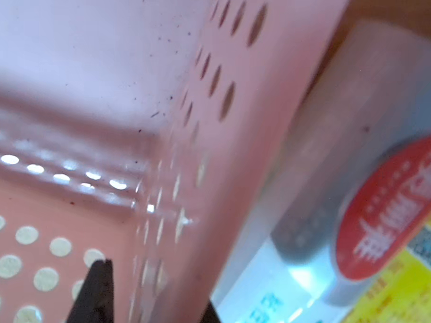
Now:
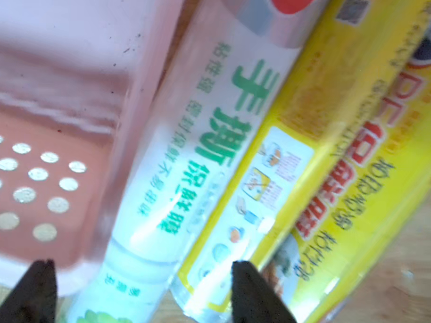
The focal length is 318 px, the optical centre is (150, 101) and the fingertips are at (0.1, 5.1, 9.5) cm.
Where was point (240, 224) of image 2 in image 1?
out of view
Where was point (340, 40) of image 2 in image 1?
[412, 275]
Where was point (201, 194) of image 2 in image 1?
out of view
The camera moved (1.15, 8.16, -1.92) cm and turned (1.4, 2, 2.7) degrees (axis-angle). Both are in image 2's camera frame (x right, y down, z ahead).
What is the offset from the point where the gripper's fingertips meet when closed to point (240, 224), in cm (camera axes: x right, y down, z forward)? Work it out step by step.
Match in image 1: out of view, so can't triangulate
Depth by eye ~ 15.3 cm
Right of the camera ~ 4.3 cm
Down from the camera ~ 5.5 cm
From the fingertips = (right, down, depth) - fingertips = (4.3, 5.5, 15.3) - (0.1, 5.1, 9.5) = (4.2, 0.4, 5.8) cm
Would the fingertips close on that exact spot? no
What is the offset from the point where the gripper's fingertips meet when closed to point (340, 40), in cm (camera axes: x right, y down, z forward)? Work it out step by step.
Match in image 1: (412, 275)
Lens distortion: small
With the camera's turn undone = (412, 275) rotated by (-1.4, -2, -2.7) degrees = (405, 268)
Disparity in y = 268 - 40 = 228 px
Pixels from centre = 268 - 101 = 167 px
Depth = (focal length * move down - pixels from centre * move ahead) / disparity = (318 * 8.16 - 167 * (-1.92)) / 228 = (2594.88 - (-320.64)) / 228 = 2915.52 / 228 = 12.8 cm
Right of the camera ~ 7.7 cm
Down from the camera ~ -2.3 cm
From the fingertips = (right, down, depth) - fingertips = (7.7, -2.3, 12.8) - (0.1, 5.1, 9.5) = (7.6, -7.4, 3.3) cm
Would the fingertips close on that exact spot? no
